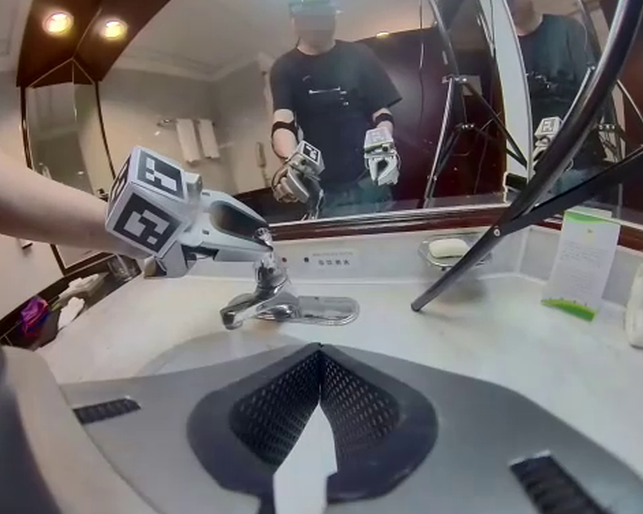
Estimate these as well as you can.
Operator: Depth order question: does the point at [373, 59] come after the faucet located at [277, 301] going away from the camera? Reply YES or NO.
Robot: YES.
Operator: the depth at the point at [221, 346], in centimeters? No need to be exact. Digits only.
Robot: 32
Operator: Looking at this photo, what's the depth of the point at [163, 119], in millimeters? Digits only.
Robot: 1171
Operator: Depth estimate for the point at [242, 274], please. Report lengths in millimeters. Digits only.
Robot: 505
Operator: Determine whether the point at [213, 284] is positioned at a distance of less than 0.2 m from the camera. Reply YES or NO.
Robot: NO.
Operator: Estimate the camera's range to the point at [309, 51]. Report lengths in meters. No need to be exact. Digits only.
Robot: 0.63
